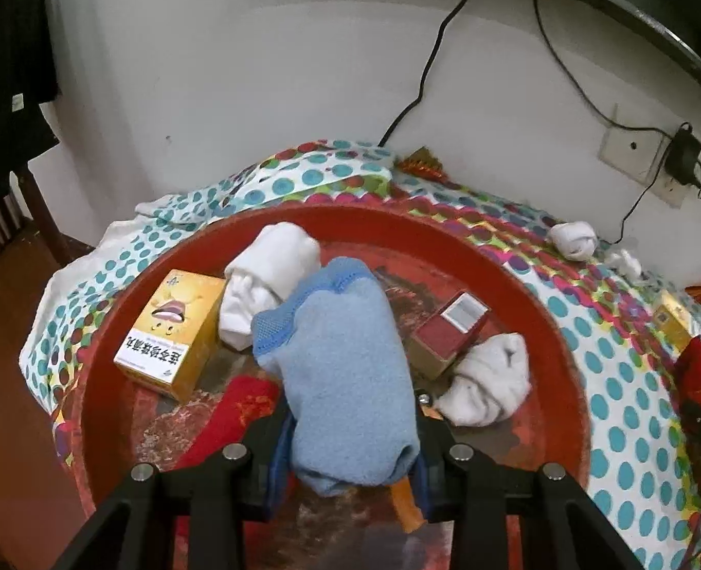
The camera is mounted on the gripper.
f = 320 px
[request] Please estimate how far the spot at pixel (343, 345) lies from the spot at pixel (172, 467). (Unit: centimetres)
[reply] About 14.0cm
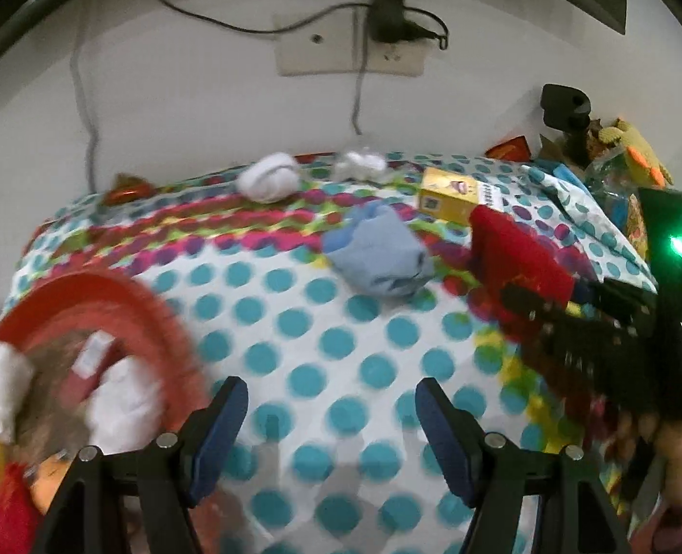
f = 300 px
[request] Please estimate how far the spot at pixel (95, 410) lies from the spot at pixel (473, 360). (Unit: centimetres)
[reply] About 24.2cm
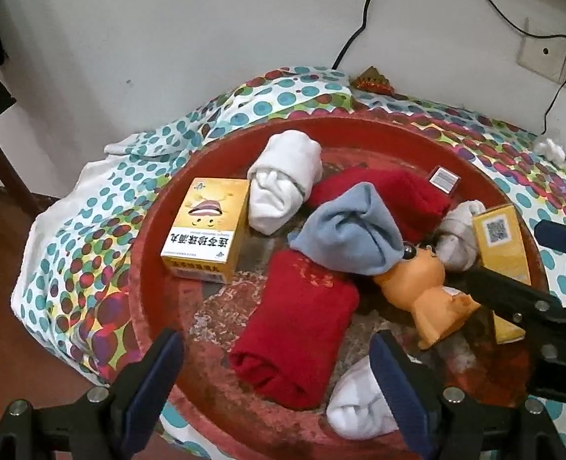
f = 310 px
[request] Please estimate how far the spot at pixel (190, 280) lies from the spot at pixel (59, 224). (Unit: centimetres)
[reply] About 41.2cm
